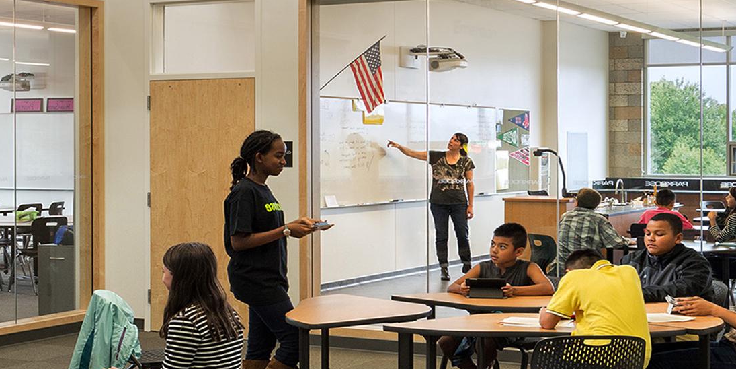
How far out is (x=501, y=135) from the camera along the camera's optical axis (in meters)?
8.97

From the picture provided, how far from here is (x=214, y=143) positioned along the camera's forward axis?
9.59 meters

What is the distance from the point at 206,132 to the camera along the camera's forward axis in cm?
961

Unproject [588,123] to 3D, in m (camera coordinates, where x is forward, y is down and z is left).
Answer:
(8.50, -0.44, -1.59)

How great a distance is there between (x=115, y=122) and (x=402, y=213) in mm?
2714

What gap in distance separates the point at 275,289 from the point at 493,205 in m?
3.33

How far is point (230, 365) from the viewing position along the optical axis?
14.1 feet

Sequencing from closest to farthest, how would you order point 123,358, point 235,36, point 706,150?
1. point 123,358
2. point 706,150
3. point 235,36

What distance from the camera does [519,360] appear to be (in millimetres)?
8740

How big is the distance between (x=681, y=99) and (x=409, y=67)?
211cm

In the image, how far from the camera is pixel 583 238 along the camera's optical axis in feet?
27.5

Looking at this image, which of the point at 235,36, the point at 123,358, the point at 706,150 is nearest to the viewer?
the point at 123,358

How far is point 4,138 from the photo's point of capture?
9.09 metres

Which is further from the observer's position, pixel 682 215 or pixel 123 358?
pixel 682 215

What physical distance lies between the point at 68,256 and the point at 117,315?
4.20 meters

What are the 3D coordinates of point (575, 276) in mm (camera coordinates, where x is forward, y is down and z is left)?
(5102, 404, -907)

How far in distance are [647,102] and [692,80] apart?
0.33 meters

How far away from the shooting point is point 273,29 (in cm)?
944

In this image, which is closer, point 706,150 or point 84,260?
point 706,150

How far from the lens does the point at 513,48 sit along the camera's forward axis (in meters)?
8.79

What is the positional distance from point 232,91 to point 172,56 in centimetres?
71

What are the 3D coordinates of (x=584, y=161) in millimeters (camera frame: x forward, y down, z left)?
(8558, -162, -1576)
